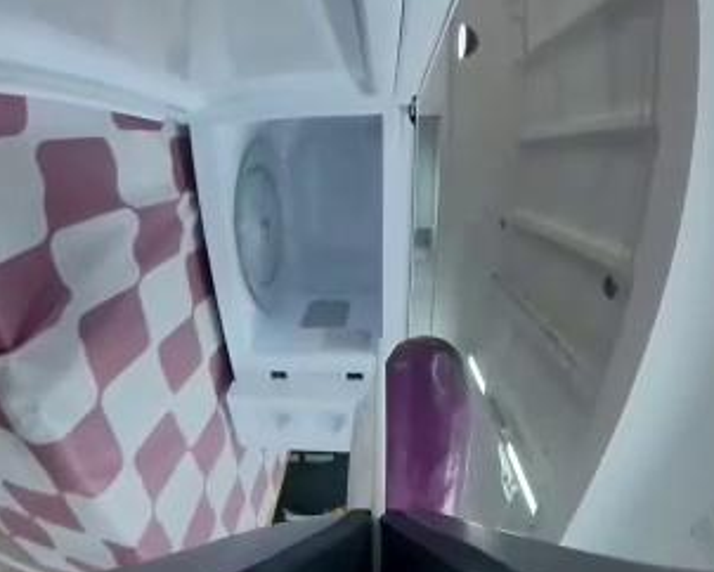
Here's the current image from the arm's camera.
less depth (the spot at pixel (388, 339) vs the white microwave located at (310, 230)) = spot at pixel (388, 339)
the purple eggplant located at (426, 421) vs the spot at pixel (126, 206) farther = spot at pixel (126, 206)
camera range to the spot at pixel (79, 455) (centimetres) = 21.2
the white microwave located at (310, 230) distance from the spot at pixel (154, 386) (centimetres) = 39.9
